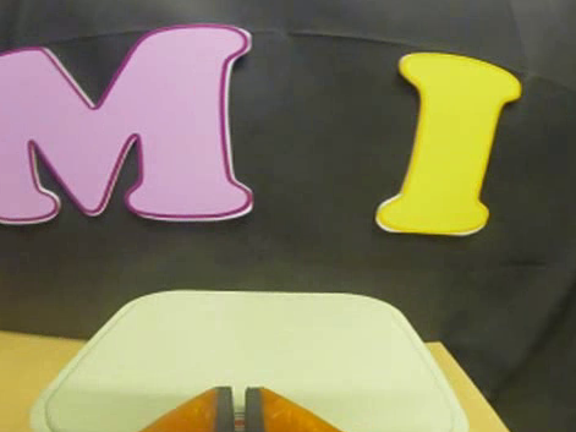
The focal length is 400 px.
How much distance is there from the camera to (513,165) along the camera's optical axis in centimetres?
49.4

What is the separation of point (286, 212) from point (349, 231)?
9.2cm

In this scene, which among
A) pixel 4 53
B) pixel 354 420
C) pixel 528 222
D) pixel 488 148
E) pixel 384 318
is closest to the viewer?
pixel 354 420

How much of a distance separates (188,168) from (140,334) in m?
0.28

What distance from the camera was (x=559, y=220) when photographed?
542 millimetres

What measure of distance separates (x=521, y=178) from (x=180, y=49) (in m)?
0.50

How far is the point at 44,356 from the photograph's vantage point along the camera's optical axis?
60.3cm

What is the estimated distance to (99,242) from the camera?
0.50 meters

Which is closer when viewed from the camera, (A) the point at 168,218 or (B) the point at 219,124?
(B) the point at 219,124

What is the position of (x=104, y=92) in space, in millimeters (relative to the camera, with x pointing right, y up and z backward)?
(-210, 173, -400)

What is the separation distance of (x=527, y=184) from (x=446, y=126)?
18.1cm

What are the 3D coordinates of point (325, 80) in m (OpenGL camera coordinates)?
(0.049, 0.182, -0.430)

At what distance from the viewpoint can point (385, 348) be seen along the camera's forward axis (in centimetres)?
21.8

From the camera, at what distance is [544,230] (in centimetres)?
54.9

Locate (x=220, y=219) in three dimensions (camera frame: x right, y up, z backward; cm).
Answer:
(-8.6, -0.5, -49.4)

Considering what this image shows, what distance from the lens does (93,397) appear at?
0.497 ft

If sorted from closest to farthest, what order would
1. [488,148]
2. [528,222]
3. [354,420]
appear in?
[354,420] < [488,148] < [528,222]

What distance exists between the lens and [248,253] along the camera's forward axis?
52.5 cm

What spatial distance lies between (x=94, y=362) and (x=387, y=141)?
0.42 metres

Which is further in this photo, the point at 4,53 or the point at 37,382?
the point at 37,382

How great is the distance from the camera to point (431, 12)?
403 mm

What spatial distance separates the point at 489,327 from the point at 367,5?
638 mm

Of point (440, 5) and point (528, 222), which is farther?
point (528, 222)
